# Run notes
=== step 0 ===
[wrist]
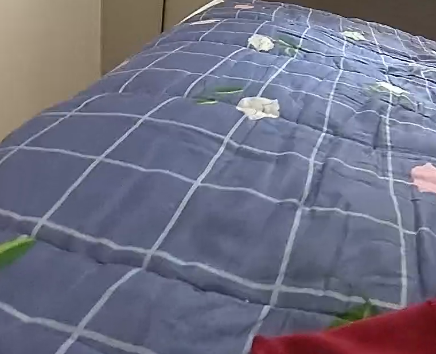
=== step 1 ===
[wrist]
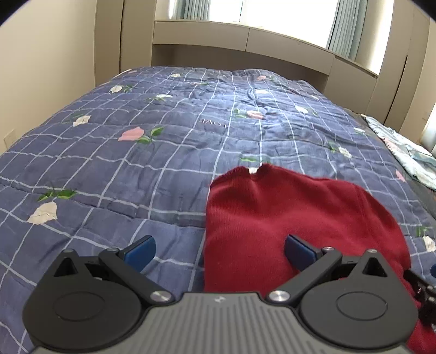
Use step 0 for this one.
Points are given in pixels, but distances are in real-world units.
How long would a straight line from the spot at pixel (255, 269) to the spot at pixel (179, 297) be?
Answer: 45mm.
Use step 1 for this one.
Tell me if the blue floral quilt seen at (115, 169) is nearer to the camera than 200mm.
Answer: No.
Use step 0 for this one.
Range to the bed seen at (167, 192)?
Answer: 262mm.
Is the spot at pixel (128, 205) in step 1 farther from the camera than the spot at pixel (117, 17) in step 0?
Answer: No.
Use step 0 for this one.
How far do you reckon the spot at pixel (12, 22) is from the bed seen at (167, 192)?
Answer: 1178mm.
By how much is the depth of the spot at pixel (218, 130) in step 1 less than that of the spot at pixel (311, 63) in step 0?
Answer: 164mm.
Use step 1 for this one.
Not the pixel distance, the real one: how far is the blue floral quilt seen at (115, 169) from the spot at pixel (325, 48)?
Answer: 1639mm.
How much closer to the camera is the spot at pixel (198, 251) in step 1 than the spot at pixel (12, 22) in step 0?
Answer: 957mm.
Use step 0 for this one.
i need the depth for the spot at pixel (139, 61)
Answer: 507mm.
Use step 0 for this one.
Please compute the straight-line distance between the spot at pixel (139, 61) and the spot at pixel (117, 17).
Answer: 1273mm.
